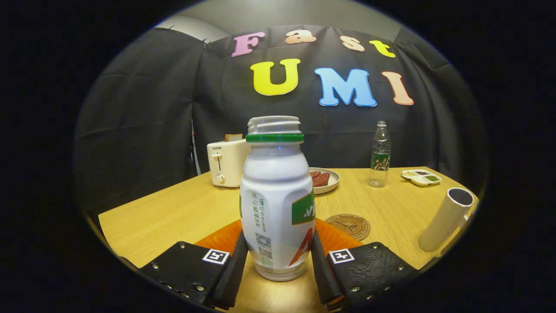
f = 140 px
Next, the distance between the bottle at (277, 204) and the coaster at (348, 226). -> 198 millimetres
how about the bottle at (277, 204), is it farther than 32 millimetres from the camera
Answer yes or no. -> Yes
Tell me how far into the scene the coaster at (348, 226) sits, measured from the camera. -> 205 millimetres
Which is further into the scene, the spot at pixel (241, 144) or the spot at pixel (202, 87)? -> The spot at pixel (202, 87)
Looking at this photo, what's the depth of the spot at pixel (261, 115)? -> 775 millimetres
